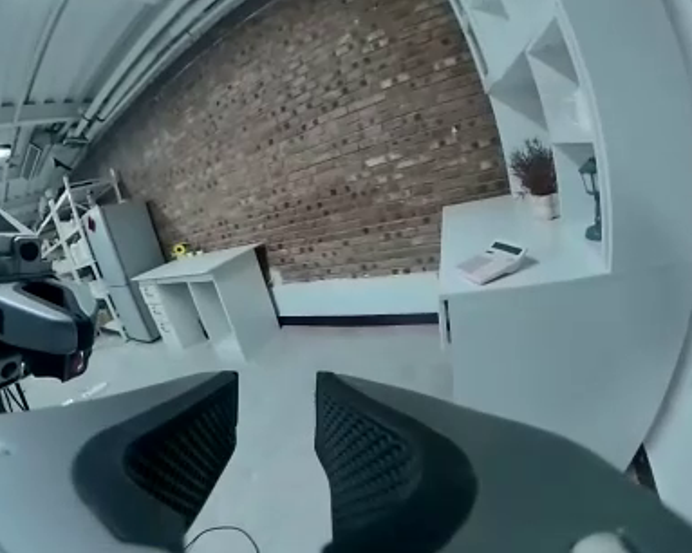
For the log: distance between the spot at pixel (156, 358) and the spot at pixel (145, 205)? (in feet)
5.6 feet

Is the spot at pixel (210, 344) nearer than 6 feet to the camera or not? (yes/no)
no

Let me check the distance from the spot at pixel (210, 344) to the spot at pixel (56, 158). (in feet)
11.5 feet

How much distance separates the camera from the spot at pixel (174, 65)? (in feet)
5.6 feet

